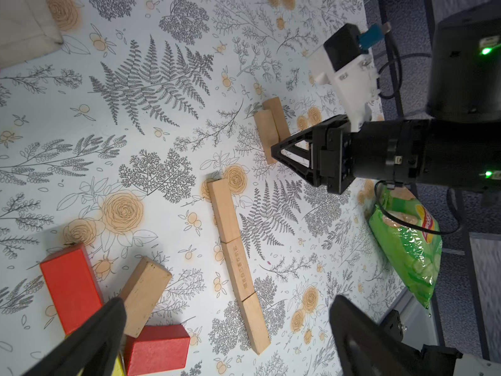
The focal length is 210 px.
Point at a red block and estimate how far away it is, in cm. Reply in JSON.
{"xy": [69, 278], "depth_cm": 17.3}
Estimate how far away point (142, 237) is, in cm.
23.1
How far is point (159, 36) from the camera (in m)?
0.254
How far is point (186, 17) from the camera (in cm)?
27.4
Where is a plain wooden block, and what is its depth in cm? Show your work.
Position in the image: (220, 193)
Edge pixels: (217, 180), (231, 240)
Span in the image = sqrt((231 - 217)**2 + (240 - 180)**2) = 62 px
True span ~ 7.5 cm
Distance = focal length * true span / span in the image = 210 * 7.5 / 62 = 25.4 cm
